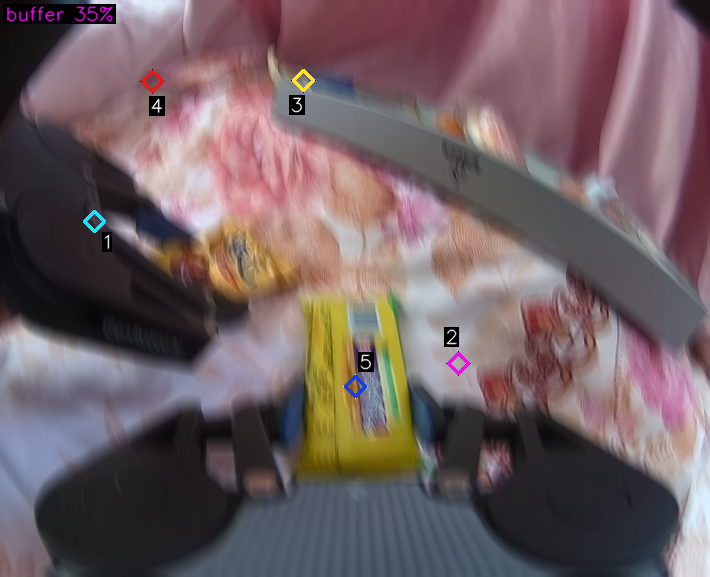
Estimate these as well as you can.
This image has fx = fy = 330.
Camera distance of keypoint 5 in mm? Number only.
134

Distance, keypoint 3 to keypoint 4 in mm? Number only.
262

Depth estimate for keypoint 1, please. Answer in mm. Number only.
89

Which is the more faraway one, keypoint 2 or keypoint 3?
keypoint 3

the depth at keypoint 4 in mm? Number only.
296

